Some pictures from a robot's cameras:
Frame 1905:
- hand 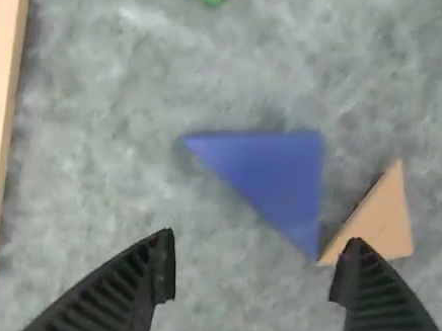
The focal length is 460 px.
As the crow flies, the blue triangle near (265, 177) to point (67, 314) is 8.8 centimeters.
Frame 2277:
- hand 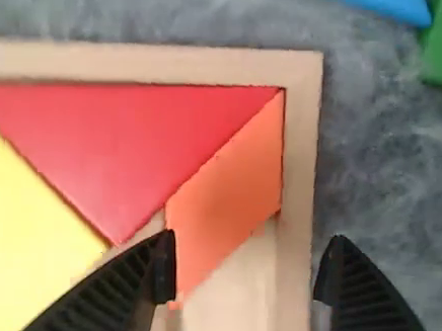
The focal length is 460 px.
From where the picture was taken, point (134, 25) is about 14.0 centimeters away.
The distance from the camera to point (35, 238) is 14.3 centimeters.
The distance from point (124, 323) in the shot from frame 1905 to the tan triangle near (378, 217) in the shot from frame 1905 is 11.0 centimeters.
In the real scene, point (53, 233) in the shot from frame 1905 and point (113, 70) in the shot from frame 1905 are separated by 6.1 centimeters, point to point.
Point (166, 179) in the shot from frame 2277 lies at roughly 13.7 centimeters from the camera.
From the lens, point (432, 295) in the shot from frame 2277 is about 14.7 centimeters away.
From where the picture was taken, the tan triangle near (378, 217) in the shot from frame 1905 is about 16.9 centimeters away.
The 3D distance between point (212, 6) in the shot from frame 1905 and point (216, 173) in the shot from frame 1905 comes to 5.7 centimeters.
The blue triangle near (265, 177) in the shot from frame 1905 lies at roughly 16.0 centimeters from the camera.
